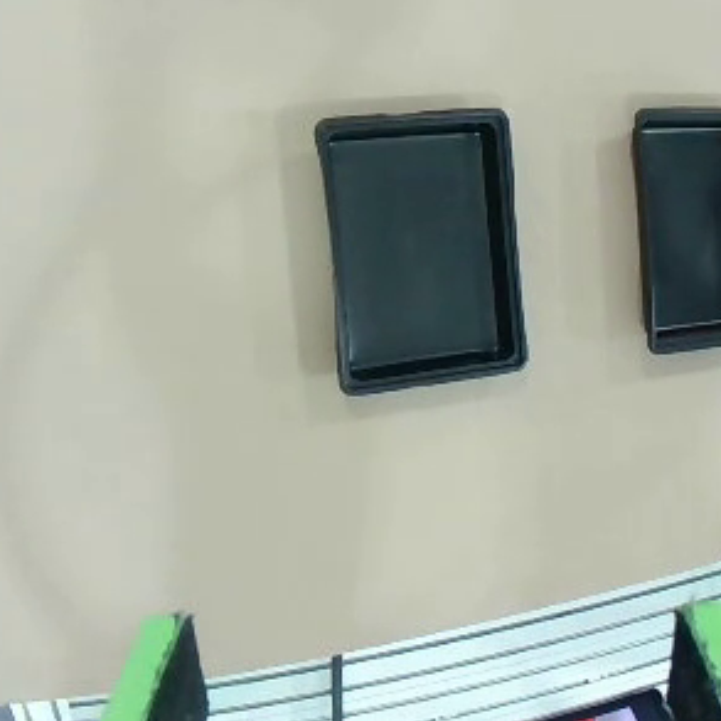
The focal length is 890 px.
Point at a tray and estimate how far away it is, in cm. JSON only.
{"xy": [417, 183], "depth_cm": 63.0}
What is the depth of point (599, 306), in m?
0.69
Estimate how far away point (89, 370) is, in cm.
58.7
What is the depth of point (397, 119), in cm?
59.1
